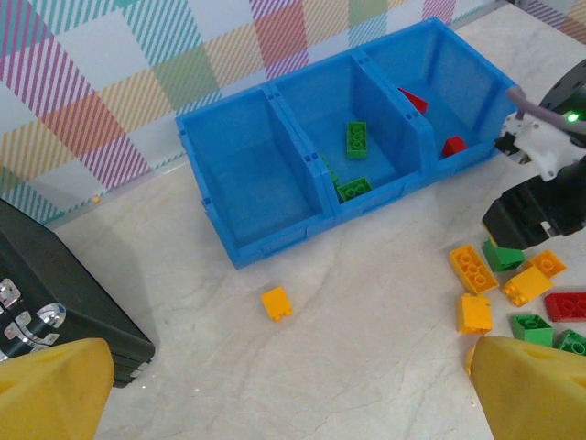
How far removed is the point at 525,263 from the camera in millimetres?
480

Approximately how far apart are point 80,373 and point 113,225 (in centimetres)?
58.1

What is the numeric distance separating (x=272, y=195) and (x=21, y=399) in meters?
0.528

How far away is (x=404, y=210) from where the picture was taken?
547 mm

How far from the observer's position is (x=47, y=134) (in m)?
0.534

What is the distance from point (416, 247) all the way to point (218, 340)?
12.03 inches

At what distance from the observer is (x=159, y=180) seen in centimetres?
64.1

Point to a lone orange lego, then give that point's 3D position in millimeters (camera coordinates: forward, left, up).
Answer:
(276, 302), at (476, 14, -108)

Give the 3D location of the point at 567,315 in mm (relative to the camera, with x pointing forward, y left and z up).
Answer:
(432, -340, -115)

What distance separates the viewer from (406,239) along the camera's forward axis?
1.714 ft

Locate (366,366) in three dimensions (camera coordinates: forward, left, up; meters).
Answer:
(0.446, -0.098, -0.181)

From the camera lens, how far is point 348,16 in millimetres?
639

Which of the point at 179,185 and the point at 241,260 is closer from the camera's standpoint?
the point at 241,260

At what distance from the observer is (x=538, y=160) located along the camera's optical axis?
35.7cm

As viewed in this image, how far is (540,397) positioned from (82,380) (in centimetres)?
9.7

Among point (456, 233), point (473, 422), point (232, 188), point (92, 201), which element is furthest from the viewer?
point (92, 201)

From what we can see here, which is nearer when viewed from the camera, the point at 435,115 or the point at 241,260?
the point at 241,260

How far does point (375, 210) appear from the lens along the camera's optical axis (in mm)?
529
